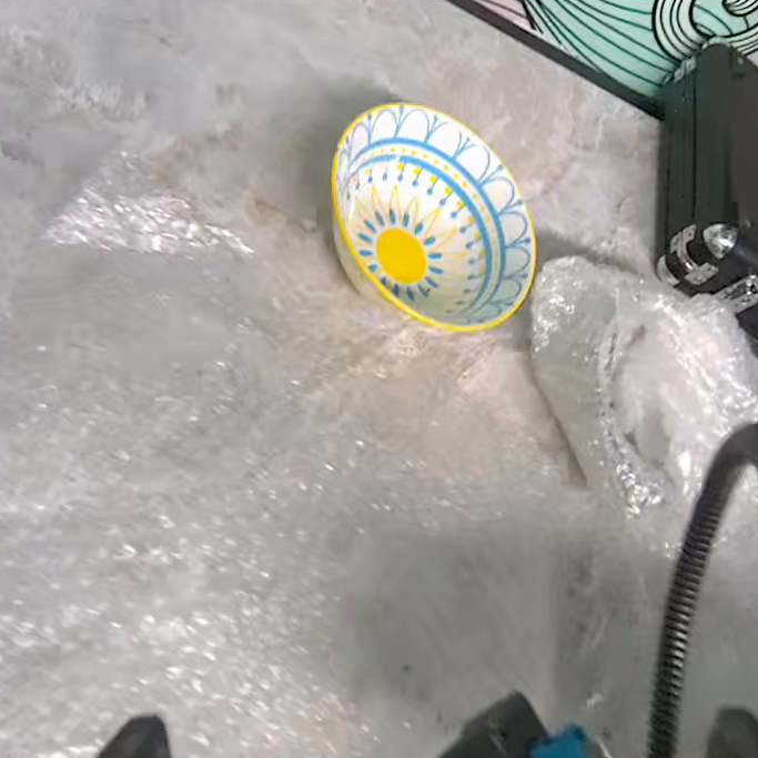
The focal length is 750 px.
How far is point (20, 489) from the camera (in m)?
0.290
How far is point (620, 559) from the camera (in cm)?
42.9
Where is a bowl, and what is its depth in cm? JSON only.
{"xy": [434, 228], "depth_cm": 43.8}
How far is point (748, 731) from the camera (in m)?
0.087
